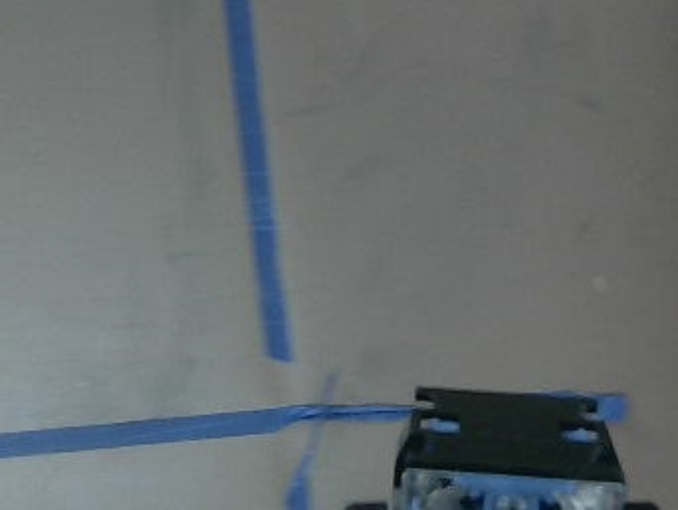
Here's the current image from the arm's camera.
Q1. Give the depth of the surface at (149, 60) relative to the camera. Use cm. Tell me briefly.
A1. Roughly 34.8 cm.

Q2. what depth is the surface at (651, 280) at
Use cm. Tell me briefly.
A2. Around 35.1 cm.

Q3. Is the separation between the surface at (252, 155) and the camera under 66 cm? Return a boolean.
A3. True

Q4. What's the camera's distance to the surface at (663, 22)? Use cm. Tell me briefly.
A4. Estimated at 33.6 cm.

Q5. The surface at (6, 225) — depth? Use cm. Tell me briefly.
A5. The depth is 36.1 cm.

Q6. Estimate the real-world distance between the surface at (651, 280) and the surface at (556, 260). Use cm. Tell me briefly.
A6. Somewhere around 3.9 cm.

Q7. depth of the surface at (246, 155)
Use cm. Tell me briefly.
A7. Maybe 35.2 cm.

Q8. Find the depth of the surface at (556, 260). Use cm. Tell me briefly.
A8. It's about 35.2 cm away.

